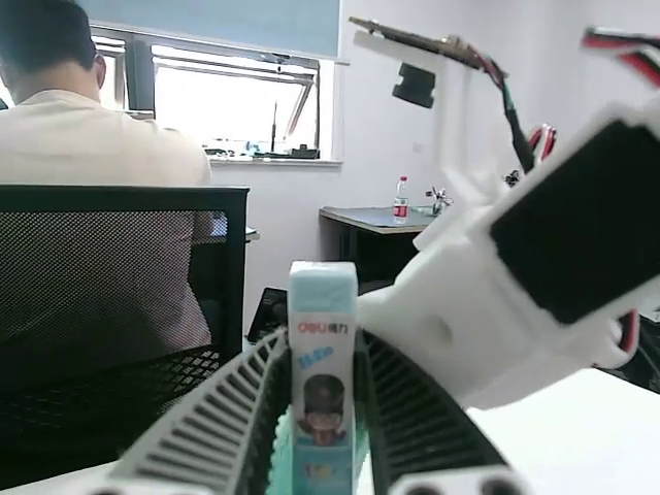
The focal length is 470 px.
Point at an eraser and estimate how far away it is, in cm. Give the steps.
Location: (322, 288)
Opposite edges: (292, 378), (352, 378)
Size in the image = 352 - 292 = 60 px
True size ~ 1.6 cm
Distance = focal length * true size / size in the image = 470 * 1.6 / 60 = 12.5 cm
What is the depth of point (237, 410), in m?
0.10
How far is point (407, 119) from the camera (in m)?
2.79
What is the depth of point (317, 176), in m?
2.60
